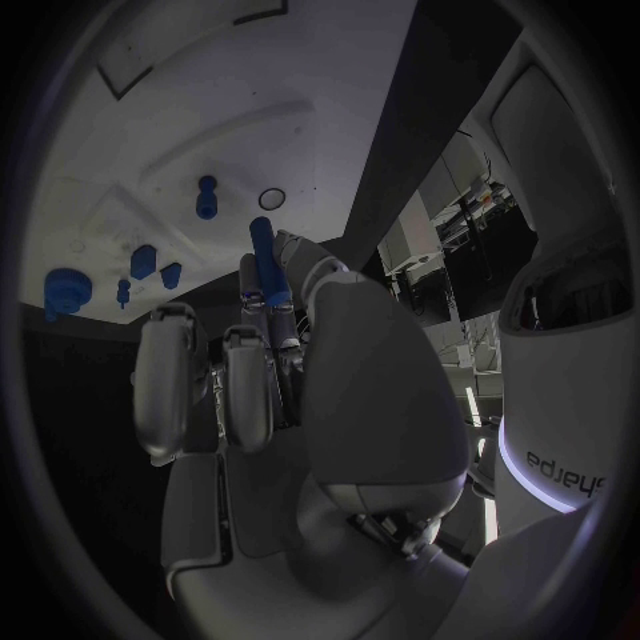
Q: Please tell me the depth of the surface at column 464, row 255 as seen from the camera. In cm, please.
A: 82.2 centimeters
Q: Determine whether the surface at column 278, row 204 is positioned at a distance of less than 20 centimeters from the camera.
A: yep
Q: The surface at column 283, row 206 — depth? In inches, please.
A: 5.6 inches
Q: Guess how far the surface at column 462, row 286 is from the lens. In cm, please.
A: 86.4 centimeters
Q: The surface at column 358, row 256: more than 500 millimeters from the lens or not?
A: nope
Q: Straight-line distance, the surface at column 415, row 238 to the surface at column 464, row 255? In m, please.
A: 0.516 meters
